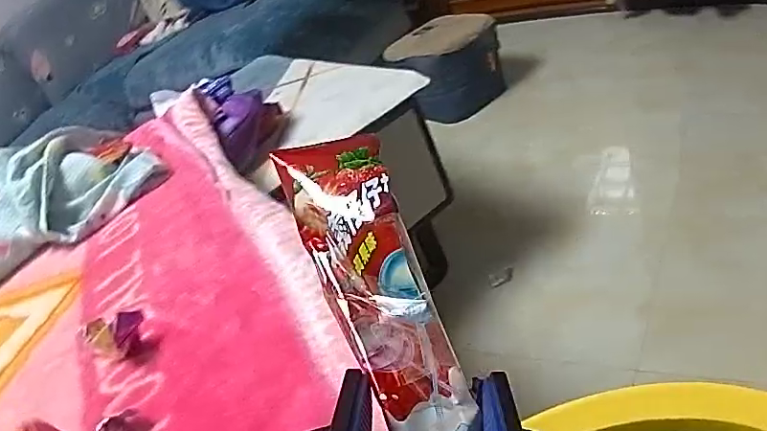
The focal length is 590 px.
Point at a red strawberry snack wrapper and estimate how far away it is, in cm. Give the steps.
Position in the image: (336, 185)
Edges: (359, 360), (443, 328)
Span in pixels = sqrt((443 - 359)^2 + (360 - 328)^2) = 90 px
Physical span: about 1.9 cm
Depth = focal length * physical span / span in pixels = 590 * 1.9 / 90 = 12.5 cm
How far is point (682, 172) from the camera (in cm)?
119.6
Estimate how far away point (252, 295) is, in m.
0.37
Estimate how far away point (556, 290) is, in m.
1.06
